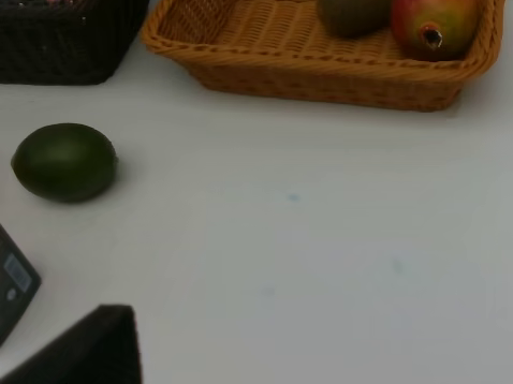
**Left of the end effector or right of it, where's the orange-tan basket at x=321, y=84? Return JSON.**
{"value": "left"}

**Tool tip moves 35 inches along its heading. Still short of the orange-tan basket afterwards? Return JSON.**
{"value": false}

